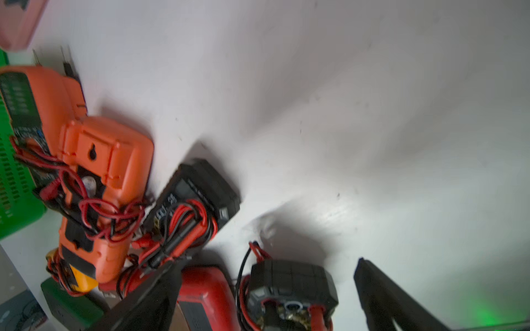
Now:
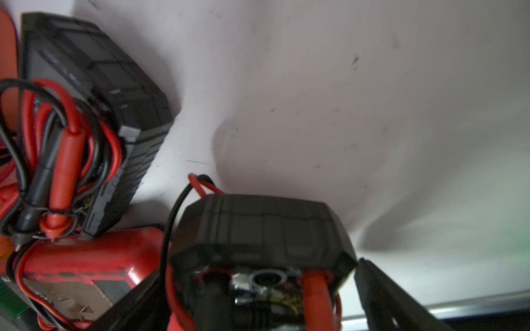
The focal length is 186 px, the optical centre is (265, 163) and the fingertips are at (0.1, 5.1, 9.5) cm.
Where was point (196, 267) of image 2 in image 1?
[258, 297]
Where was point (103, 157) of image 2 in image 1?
[208, 232]
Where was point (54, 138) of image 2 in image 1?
[188, 222]
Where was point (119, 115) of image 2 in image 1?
[220, 212]
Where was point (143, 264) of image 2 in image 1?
[213, 292]
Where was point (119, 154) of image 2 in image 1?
[216, 230]
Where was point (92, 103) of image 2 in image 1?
[207, 206]
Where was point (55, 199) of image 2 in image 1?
[177, 251]
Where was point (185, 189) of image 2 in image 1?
[247, 251]
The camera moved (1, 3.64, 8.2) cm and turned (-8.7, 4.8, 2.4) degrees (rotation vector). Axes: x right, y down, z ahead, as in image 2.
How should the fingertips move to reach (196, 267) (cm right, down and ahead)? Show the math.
In image 1: (258, 297)
Lens distortion: small
Corrected for the turn = (258, 297) rotated by (8.7, -4.8, -2.4) degrees = (248, 259)
Shift in x = 248 - 196 = 52 px
Pixels from centre = 248 - 265 = -17 px
Depth = (focal length * move right - pixels from centre * move ahead) / shift = (186 * 1 - (-17) * 8.2) / 52 = (186 - (-139.4)) / 52 = 325.4 / 52 = 6.3 cm
Right of the camera: about -2.4 cm
Down from the camera: about 3.3 cm
Offset = (right, down, depth) - fingertips = (-2.4, 3.3, 6.3) - (0.1, 5.1, 9.5) = (-2.5, -1.8, -3.2) cm
Between the fingers? no
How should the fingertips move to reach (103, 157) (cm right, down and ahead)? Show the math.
In image 1: (208, 232)
Lens distortion: small
Corrected for the turn = (208, 232) rotated by (8.7, -4.8, -2.4) degrees = (196, 205)
Shift in x = 196 - 103 = 93 px
Pixels from centre = 196 - 265 = -69 px
Depth = (focal length * move right - pixels from centre * move ahead) / shift = (186 * 1 - (-69) * 8.2) / 93 = (186 - (-565.8)) / 93 = 751.8 / 93 = 8.1 cm
Right of the camera = (x - centre x) * depth / focal length = (103 - 265) * 8.1 / 186 = -7.1 cm
Down from the camera = (y - centre y) * depth / focal length = (157 - 163) * 8.1 / 186 = -0.3 cm
Offset = (right, down, depth) - fingertips = (-7.1, -0.3, 8.1) - (0.1, 5.1, 9.5) = (-7.2, -5.4, -1.4) cm
Between the fingers? no
